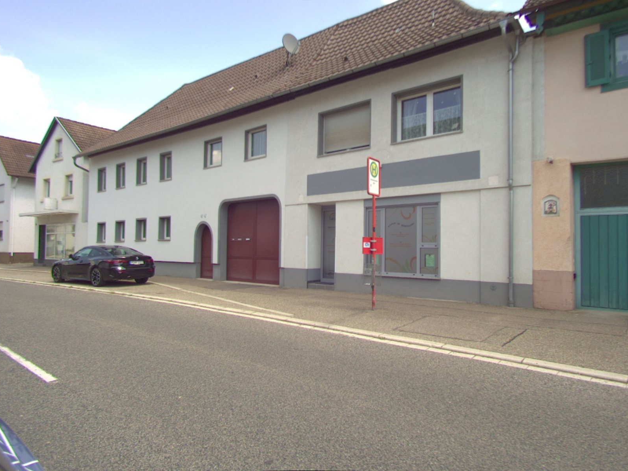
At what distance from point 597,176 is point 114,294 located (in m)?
12.5

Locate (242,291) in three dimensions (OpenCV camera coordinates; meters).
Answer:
(-2.15, 1.65, 11.80)

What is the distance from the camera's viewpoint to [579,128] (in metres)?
7.93

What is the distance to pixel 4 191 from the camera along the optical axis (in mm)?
28392

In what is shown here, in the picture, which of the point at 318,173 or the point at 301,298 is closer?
the point at 301,298

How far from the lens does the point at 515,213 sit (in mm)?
8465

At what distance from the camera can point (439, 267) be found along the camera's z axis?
9.62 meters

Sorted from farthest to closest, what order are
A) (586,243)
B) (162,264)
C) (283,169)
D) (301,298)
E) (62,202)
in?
(62,202), (162,264), (283,169), (301,298), (586,243)

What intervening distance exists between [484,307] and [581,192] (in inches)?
119

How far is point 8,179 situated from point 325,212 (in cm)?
2764

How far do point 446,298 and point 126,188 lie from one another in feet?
52.2

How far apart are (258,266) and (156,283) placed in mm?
3928

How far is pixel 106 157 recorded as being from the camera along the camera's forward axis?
20.1 meters

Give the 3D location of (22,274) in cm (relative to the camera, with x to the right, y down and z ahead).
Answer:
(-1509, 196, 2011)

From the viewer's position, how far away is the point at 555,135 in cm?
822

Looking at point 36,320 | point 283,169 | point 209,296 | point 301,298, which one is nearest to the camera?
point 36,320

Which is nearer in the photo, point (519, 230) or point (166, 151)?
point (519, 230)

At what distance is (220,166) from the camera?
583 inches

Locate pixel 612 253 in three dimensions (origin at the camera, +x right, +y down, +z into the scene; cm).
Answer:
(590, 35, 782)

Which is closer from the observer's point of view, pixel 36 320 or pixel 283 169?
pixel 36 320

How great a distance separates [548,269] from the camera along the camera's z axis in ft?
26.8

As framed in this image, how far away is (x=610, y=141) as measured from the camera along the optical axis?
25.0 feet

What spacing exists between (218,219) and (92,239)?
33.1 ft
